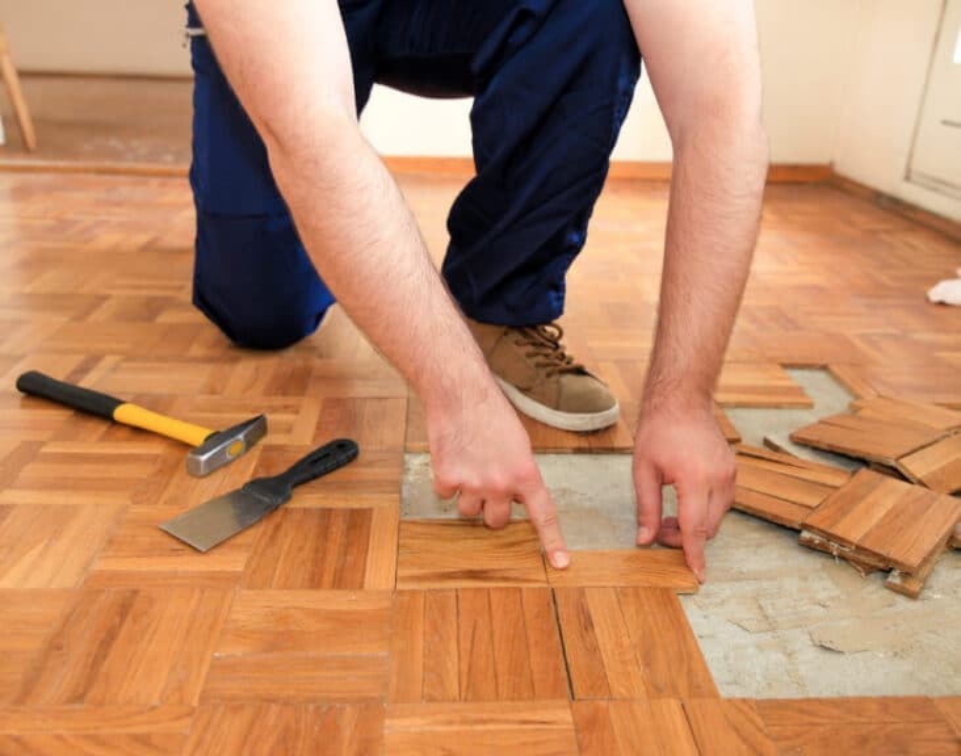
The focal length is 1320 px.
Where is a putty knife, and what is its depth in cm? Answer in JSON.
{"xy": [255, 499], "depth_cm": 125.4}
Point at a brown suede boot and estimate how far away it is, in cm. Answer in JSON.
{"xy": [545, 377], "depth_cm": 146.3}
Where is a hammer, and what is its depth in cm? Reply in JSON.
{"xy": [149, 420], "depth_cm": 139.0}
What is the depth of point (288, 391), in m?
1.541
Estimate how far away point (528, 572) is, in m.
1.181
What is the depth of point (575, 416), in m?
1.437
